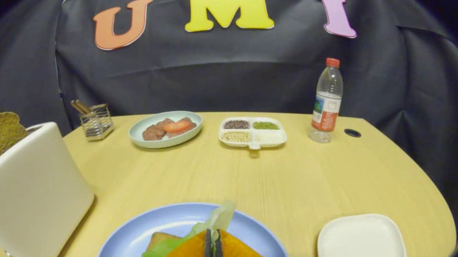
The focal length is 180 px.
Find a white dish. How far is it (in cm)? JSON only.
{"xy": [356, 239], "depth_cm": 16.2}
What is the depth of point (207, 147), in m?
0.418
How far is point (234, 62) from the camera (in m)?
0.645
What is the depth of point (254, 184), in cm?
29.4
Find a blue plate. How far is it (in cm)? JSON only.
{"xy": [171, 219], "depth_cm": 21.4}
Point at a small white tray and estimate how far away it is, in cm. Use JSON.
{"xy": [265, 138], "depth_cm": 41.7}
